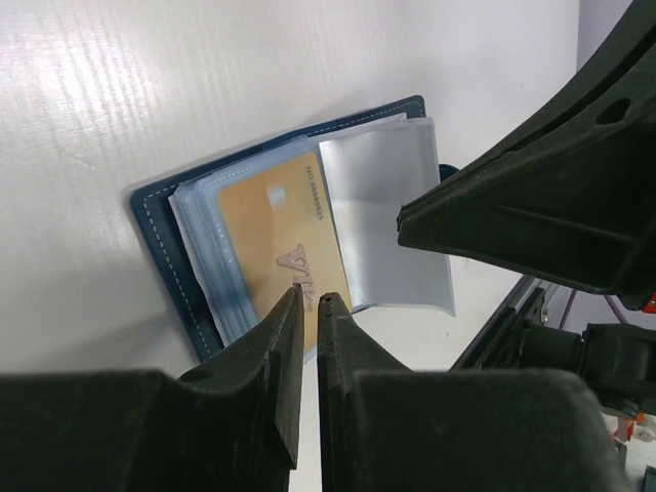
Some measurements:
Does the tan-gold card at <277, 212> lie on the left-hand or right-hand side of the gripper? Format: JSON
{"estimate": "left"}
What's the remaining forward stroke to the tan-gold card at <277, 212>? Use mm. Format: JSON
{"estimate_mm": 36}
